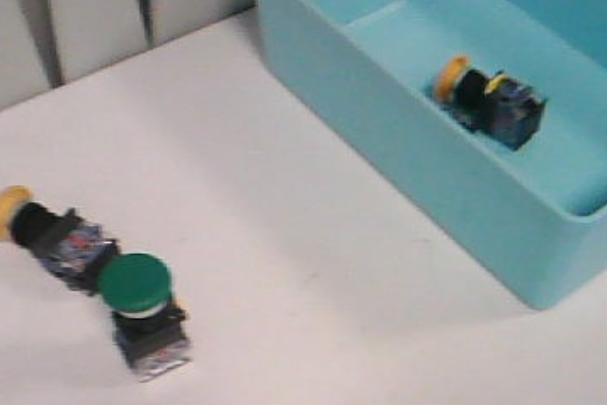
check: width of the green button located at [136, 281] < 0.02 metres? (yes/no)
No.

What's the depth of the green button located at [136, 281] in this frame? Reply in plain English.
Relative to the camera, the green button located at [136, 281] sits at a depth of 0.440 metres.

